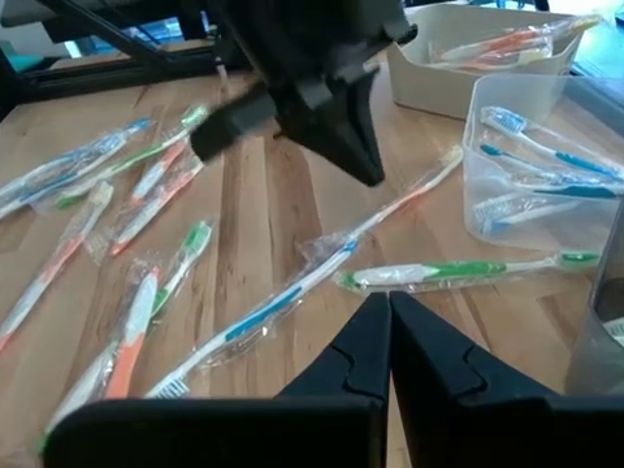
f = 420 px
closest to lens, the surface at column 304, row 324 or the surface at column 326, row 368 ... surface at column 326, row 368
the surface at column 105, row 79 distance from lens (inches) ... 25.7
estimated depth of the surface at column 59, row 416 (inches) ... 10.5
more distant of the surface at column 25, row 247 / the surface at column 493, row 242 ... surface at column 25, row 247
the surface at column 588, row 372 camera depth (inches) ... 8.1
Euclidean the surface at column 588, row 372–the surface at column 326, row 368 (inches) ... 8.0
